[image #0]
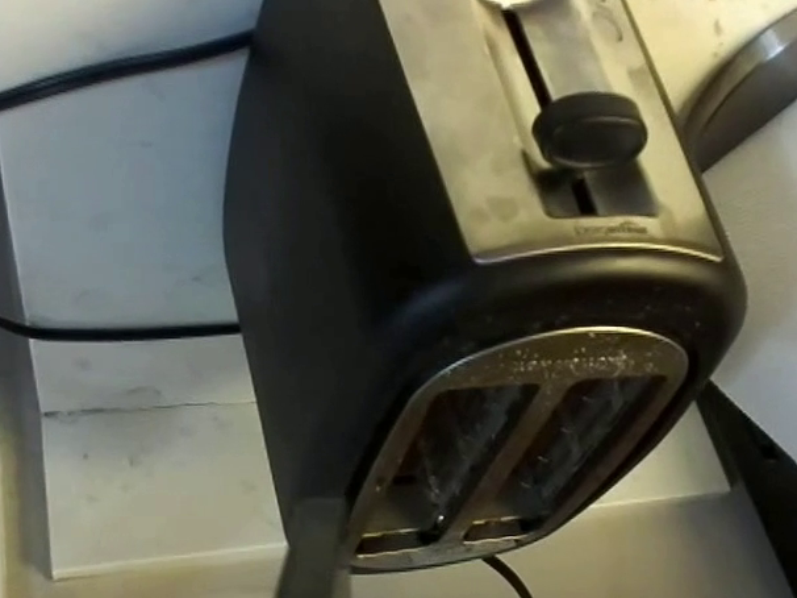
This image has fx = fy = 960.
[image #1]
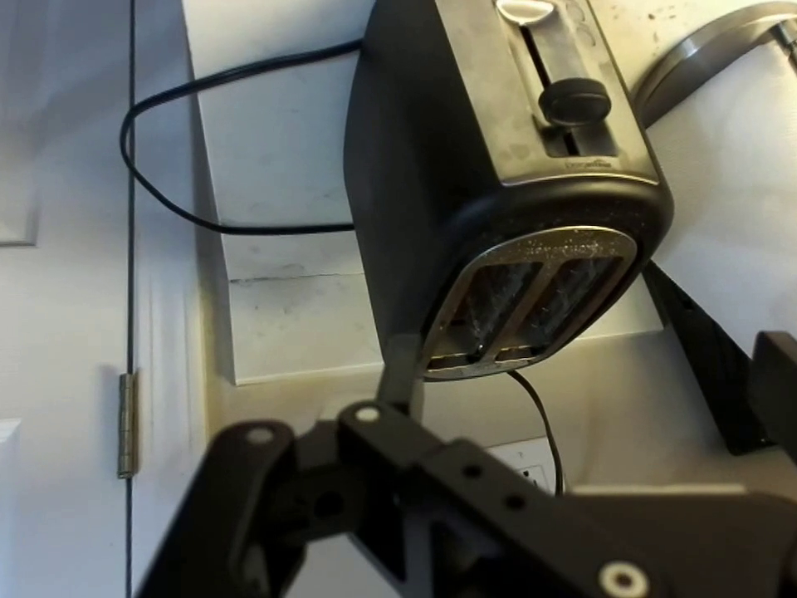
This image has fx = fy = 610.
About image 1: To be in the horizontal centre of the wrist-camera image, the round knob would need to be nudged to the left.
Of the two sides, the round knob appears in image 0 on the right.
